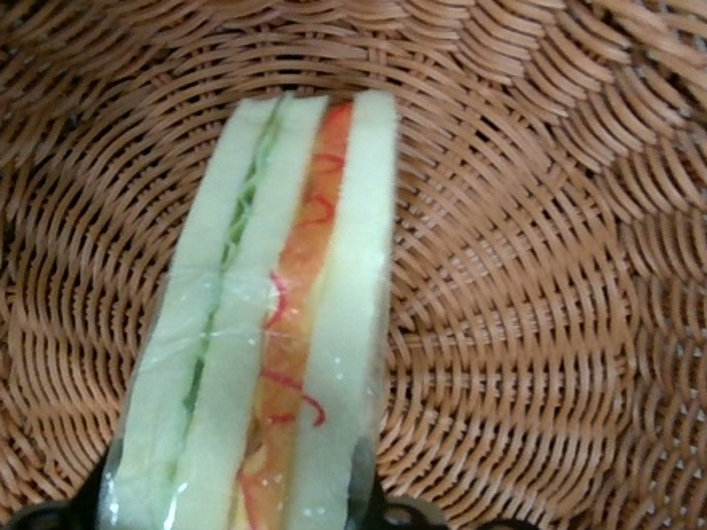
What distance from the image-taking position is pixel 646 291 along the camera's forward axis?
7.63 inches

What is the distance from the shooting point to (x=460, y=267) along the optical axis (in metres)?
0.201

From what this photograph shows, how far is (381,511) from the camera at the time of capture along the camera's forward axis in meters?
0.111

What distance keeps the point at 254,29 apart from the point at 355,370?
0.378 ft

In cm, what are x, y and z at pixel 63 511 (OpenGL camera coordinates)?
(-4.9, -4.2, -10.5)

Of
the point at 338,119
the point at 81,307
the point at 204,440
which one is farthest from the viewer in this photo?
the point at 81,307

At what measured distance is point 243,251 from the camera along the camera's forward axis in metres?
0.131

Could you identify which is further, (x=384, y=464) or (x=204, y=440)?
(x=384, y=464)

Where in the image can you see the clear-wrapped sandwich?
(264, 395)

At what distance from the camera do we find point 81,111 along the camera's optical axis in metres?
0.195

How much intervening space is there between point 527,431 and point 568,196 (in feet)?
0.259

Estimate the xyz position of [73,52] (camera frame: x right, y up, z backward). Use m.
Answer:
(-0.083, 0.063, -0.175)

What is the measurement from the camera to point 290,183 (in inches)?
5.48

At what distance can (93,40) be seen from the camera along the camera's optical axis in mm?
175

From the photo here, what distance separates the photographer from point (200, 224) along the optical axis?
13.6 centimetres

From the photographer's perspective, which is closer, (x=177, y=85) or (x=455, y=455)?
(x=177, y=85)

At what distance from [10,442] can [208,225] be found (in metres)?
0.151

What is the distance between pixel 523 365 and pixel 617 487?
0.165 ft
